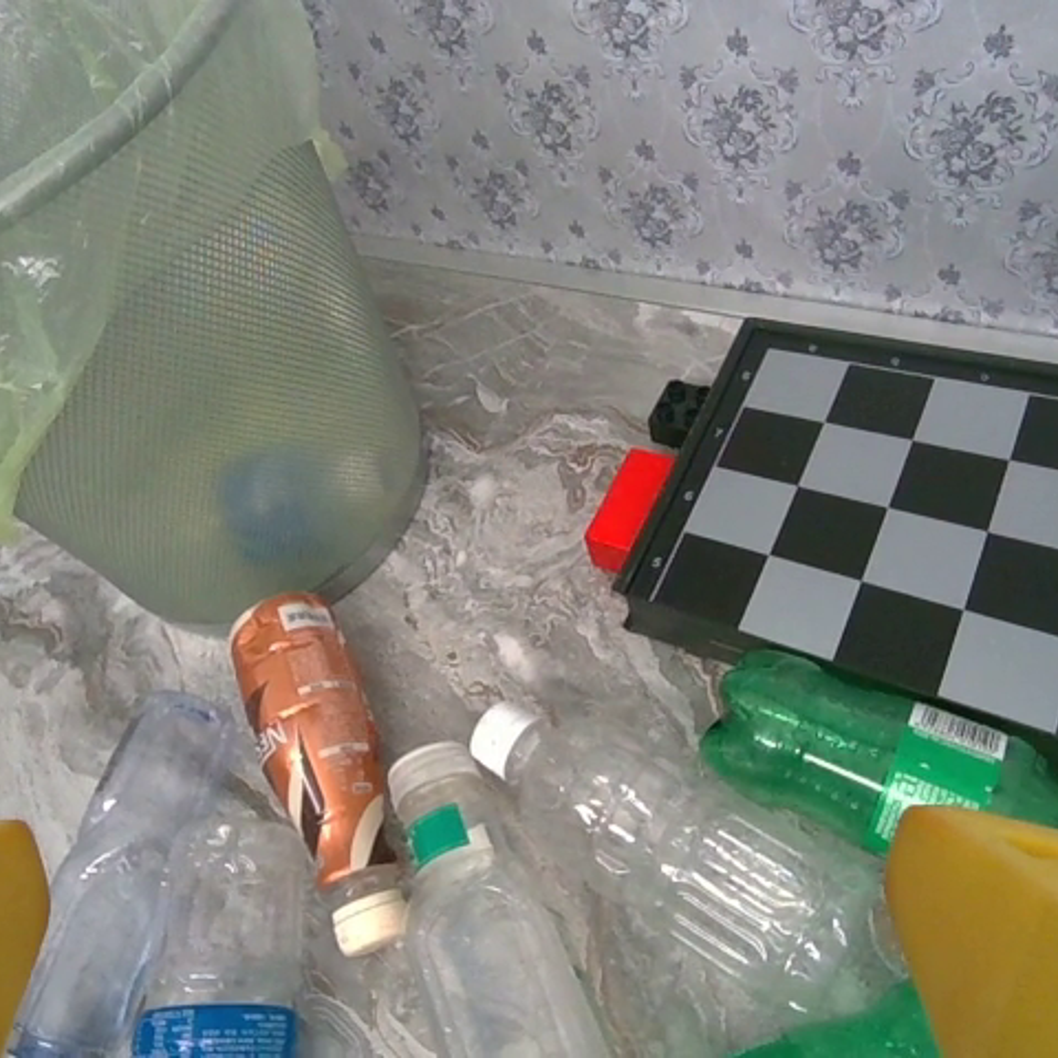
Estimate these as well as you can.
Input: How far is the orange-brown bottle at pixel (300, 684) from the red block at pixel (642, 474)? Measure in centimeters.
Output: 19.9cm
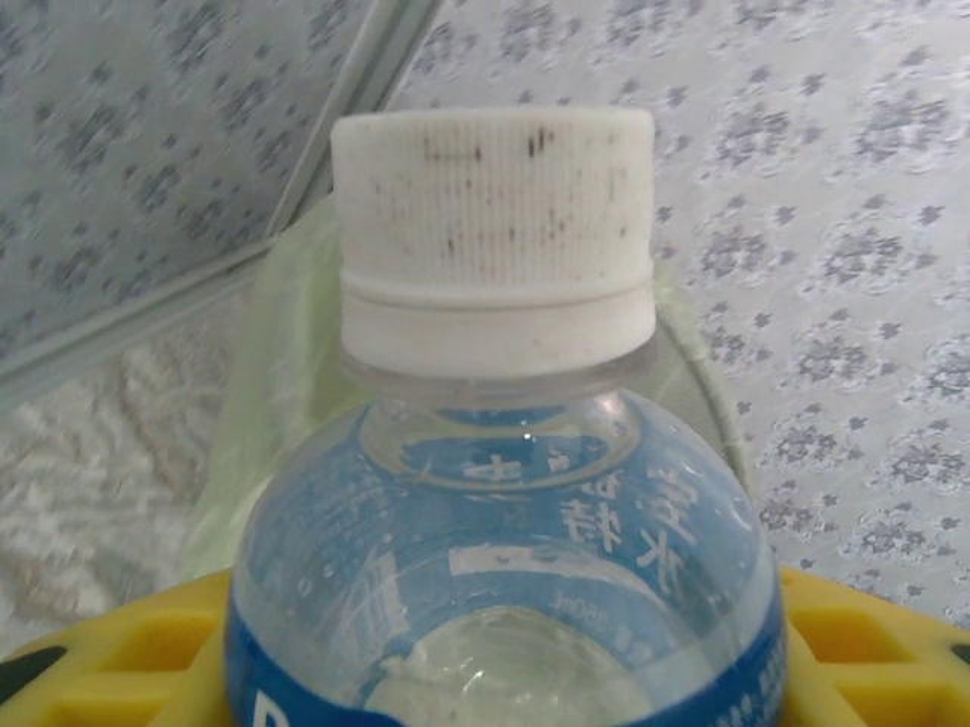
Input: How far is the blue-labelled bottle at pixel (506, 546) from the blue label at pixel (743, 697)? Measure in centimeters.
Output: 2.7cm
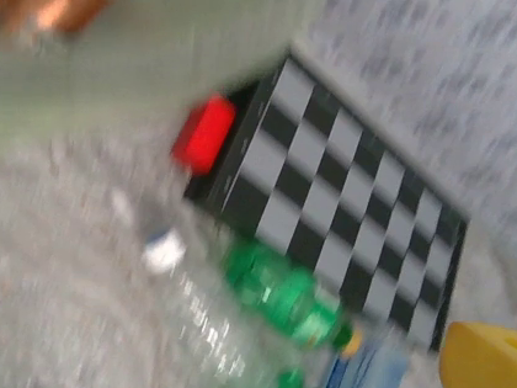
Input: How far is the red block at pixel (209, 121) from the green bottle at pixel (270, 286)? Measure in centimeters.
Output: 15.0cm
